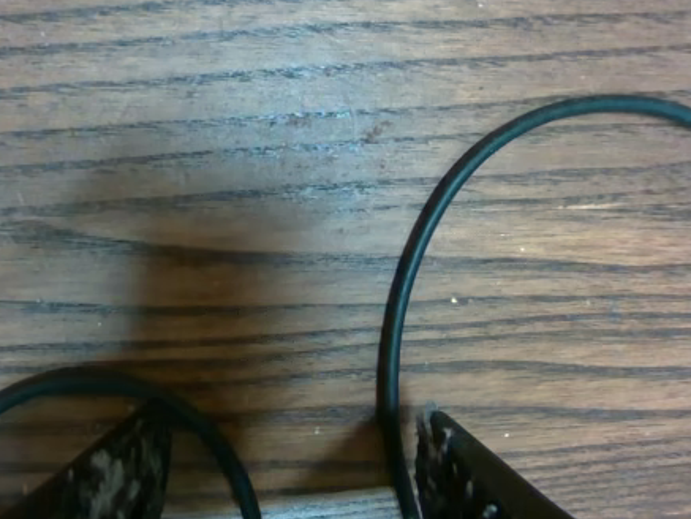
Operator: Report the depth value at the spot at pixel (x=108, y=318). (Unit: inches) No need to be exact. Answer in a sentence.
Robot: Relative to the camera, the spot at pixel (x=108, y=318) sits at a depth of 4 inches.
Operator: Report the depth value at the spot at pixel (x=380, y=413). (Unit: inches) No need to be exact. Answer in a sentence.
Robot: Relative to the camera, the spot at pixel (x=380, y=413) sits at a depth of 4 inches.
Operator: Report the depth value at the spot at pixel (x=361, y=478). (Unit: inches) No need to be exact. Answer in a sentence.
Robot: Relative to the camera, the spot at pixel (x=361, y=478) sits at a depth of 4 inches.
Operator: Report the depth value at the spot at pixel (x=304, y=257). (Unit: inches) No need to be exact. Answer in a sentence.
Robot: Relative to the camera, the spot at pixel (x=304, y=257) sits at a depth of 4 inches.
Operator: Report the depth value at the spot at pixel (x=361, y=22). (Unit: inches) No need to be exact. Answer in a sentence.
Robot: Relative to the camera, the spot at pixel (x=361, y=22) sits at a depth of 4 inches.
